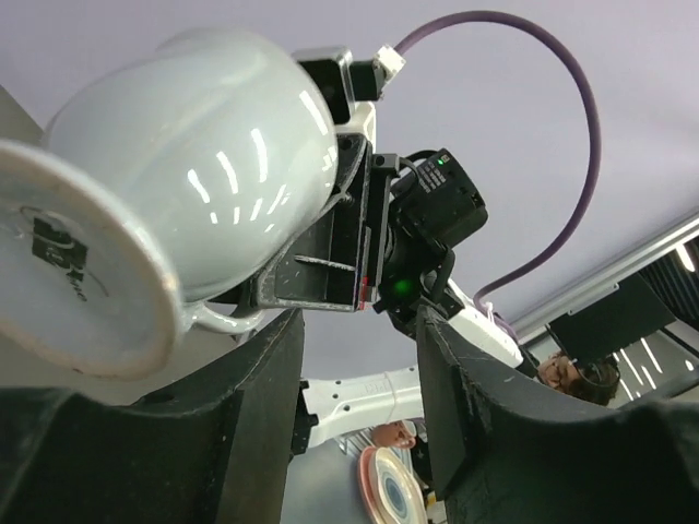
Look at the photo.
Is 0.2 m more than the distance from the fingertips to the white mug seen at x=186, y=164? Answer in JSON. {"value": true}
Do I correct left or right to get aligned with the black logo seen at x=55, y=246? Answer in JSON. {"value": "left"}
